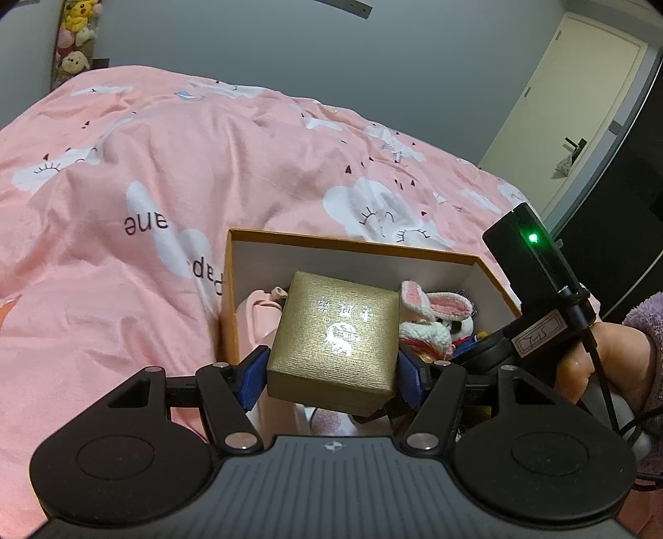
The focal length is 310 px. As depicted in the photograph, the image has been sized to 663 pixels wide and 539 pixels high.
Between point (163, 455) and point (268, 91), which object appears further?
point (268, 91)

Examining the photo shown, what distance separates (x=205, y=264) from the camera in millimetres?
292

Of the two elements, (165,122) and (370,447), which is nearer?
(370,447)

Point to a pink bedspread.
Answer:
(145,186)

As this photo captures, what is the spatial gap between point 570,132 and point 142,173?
254.6 centimetres

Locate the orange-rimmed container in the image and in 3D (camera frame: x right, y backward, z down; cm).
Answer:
[352, 244], at (1.8, -29.1, -3.0)

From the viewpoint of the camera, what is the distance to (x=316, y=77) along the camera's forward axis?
166.6 cm

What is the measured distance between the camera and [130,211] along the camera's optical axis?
0.762 feet

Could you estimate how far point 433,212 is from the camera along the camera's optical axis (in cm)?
59.3

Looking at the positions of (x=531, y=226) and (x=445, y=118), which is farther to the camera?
(x=445, y=118)

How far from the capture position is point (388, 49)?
1.596m

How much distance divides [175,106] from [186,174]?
16.9 cm

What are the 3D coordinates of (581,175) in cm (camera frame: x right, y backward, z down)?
(174.4, -155.6, -71.2)

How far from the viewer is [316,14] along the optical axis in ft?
4.416

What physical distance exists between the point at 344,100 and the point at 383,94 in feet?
0.929

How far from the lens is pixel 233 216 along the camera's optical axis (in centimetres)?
35.8

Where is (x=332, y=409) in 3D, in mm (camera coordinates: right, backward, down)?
(0, -131, 60)

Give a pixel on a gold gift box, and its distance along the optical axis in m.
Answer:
[335, 336], 0.128 m

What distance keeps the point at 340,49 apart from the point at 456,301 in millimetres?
1897

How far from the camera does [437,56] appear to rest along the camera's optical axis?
1.665 m
